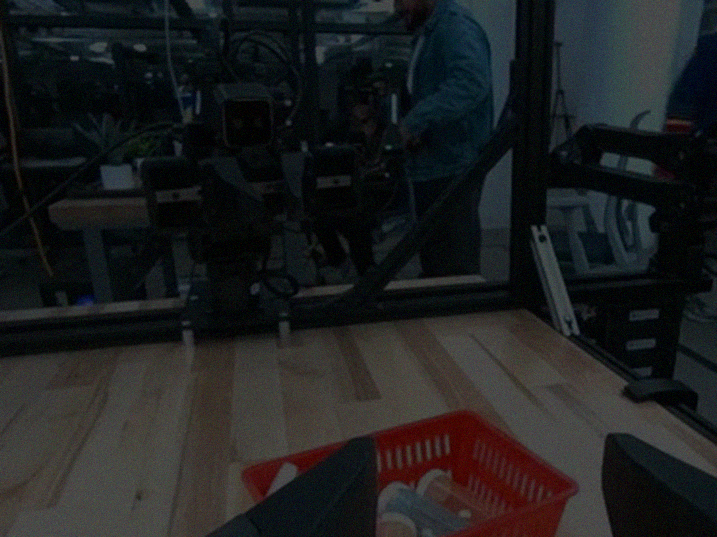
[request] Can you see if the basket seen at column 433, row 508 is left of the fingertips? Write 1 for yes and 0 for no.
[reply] 1
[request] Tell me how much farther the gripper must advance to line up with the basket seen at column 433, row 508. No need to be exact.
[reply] 21 cm
